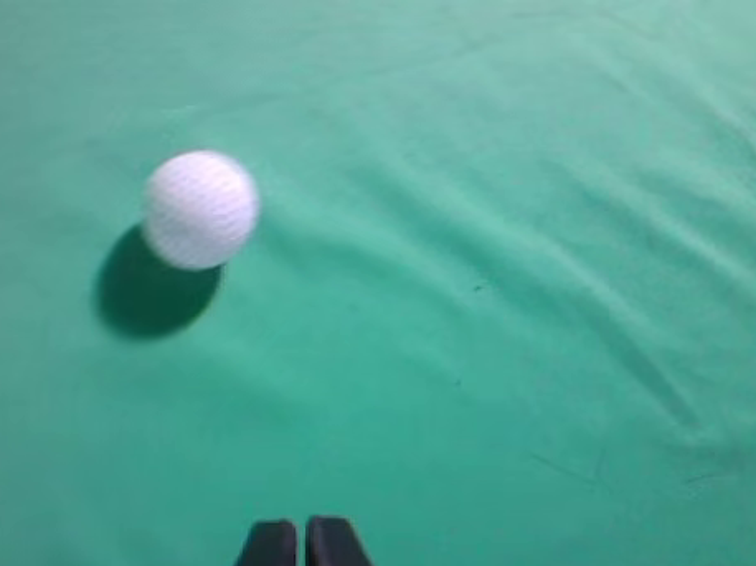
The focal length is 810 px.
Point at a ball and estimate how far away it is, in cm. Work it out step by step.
Location: (202, 197)
Edge pixels: (201, 150), (201, 268)
Apparent span = 268 − 150 = 118 px
Real span ≈ 4.0 cm
Distance = focal length × real span ÷ apparent span = 810 × 4.0 ÷ 118 = 27.5 cm
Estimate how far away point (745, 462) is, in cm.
32.8
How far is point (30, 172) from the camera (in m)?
0.302
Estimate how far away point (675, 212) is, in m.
0.359
